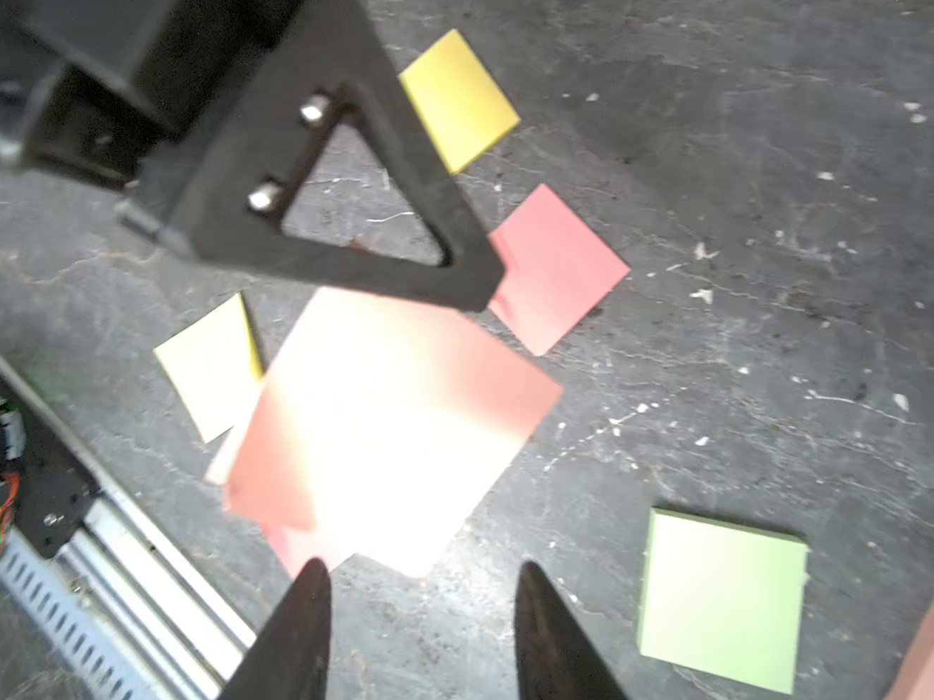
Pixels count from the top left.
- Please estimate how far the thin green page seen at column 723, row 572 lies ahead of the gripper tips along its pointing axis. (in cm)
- ~11.9 centimetres
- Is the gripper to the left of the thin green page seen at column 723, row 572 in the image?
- yes
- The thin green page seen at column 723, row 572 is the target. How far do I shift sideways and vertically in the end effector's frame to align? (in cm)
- 16.8 centimetres to the right / 15.8 centimetres down
